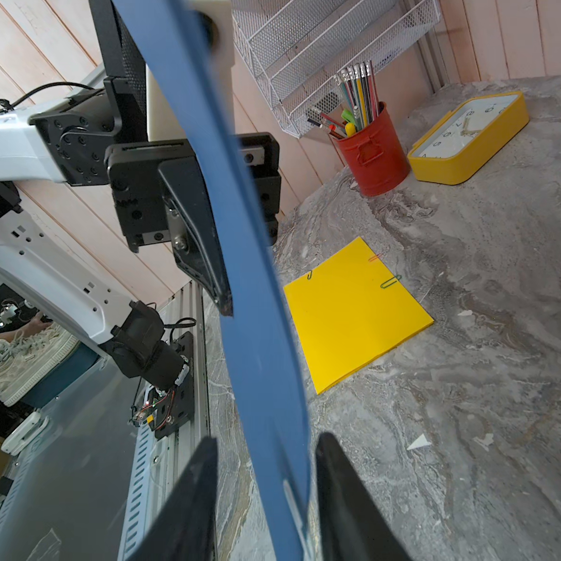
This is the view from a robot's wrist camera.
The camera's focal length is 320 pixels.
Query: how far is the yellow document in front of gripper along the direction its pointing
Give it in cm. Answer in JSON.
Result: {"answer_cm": 29}
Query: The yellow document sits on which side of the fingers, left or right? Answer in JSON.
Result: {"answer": "right"}
